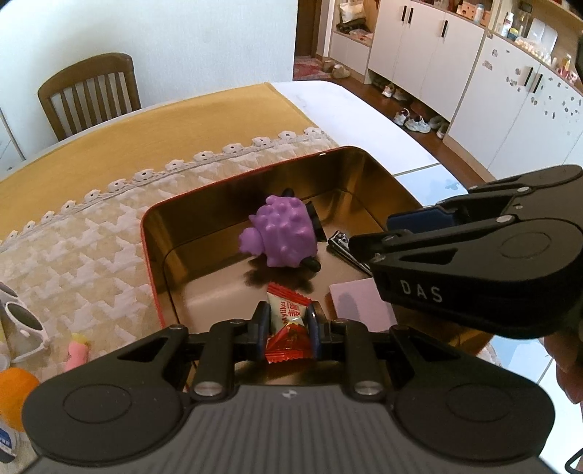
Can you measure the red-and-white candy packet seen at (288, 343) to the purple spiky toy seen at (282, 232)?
71 mm.
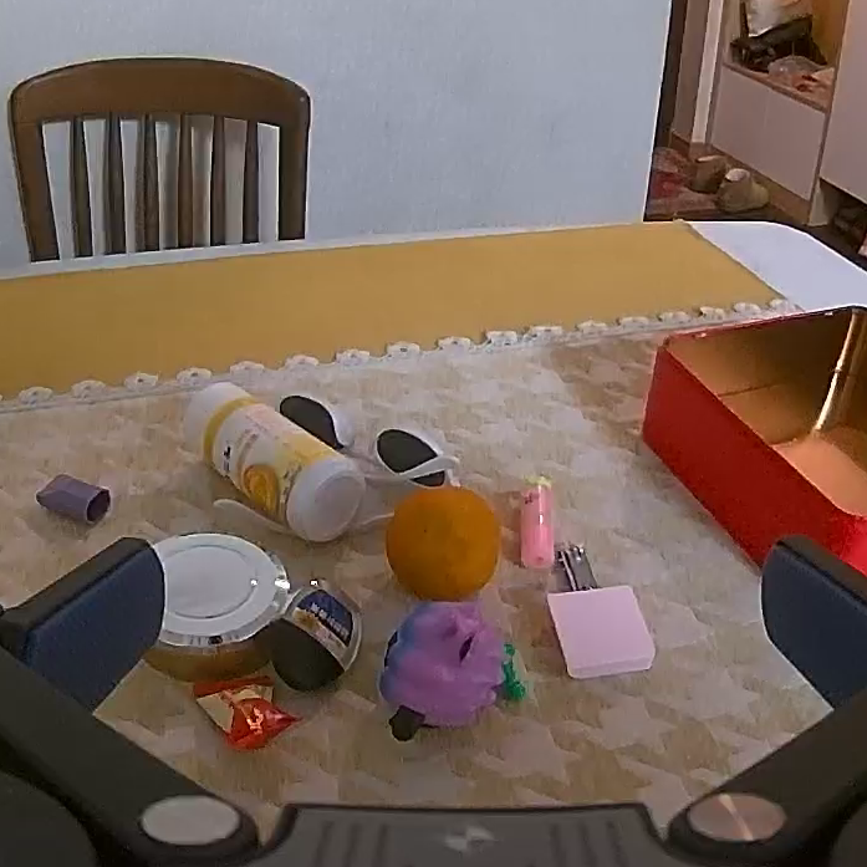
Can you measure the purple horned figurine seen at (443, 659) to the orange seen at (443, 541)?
69 mm.
